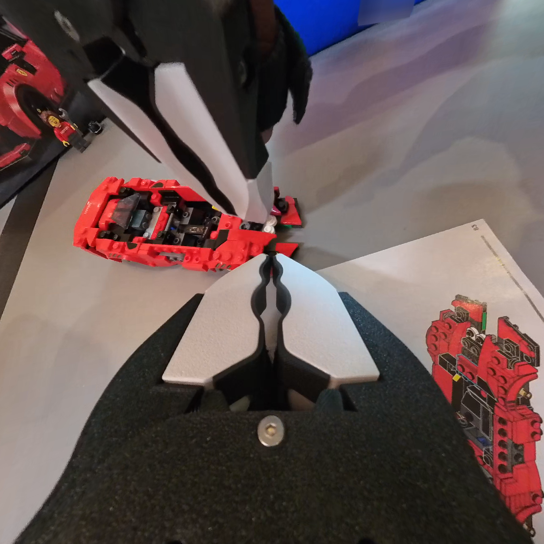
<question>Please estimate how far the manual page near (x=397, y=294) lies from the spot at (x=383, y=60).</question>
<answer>8.7 inches</answer>
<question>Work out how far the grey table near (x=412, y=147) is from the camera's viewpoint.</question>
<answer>6.7 inches</answer>
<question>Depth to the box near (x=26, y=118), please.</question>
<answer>9.6 inches</answer>
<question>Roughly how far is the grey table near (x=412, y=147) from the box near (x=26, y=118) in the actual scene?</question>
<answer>15.0 inches</answer>
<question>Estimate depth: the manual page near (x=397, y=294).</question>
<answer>5.3 inches</answer>
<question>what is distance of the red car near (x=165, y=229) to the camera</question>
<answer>7.0 inches</answer>
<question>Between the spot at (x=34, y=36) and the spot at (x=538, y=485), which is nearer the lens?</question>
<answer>the spot at (x=34, y=36)</answer>
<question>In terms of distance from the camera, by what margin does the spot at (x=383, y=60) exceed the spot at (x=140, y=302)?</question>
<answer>1.2 inches</answer>
